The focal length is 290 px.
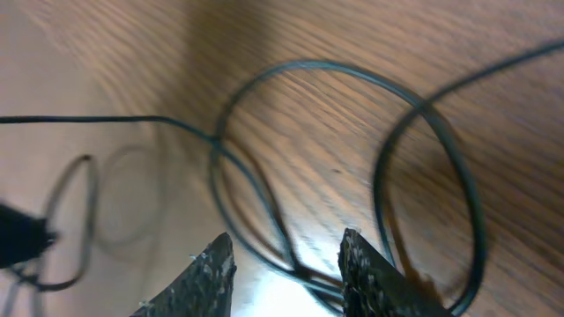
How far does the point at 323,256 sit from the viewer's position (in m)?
0.16

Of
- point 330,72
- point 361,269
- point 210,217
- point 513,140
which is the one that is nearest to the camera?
point 361,269

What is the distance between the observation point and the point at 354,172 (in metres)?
0.16

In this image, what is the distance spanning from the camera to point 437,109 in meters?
0.14

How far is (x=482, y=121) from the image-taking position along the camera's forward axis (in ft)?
0.44

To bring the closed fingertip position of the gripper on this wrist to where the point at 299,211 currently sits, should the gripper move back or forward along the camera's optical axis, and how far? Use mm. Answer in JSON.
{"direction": "forward", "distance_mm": 76}

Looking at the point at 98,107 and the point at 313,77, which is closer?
the point at 313,77

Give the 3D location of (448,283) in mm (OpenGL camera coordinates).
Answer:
(78, -59, -132)

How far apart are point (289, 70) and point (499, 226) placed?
0.467 ft

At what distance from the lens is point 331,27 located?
0.18m

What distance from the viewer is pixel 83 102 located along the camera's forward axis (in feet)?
1.00

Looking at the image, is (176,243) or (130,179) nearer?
(176,243)

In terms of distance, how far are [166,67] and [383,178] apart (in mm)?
203

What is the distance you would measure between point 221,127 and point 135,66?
13.1cm

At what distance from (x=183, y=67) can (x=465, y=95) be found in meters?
0.20

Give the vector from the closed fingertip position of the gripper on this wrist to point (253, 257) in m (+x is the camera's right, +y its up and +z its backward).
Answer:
(-0.016, -0.029, -0.086)

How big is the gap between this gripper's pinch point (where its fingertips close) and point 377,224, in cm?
7.6

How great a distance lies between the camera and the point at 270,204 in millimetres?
181

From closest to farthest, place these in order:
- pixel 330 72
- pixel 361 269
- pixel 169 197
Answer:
pixel 361 269 < pixel 330 72 < pixel 169 197

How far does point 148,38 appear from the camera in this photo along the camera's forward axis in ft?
0.88

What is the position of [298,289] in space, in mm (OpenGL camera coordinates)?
(11, -76, -164)

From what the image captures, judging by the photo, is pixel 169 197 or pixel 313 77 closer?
pixel 313 77

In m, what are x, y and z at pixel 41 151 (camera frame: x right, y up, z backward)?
(-0.278, 0.007, -0.331)

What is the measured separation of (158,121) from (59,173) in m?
0.15

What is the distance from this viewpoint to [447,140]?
0.14 m

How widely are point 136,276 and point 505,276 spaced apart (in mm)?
240

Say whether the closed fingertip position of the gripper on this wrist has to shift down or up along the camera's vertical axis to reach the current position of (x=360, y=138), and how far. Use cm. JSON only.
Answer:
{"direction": "up", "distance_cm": 4.5}
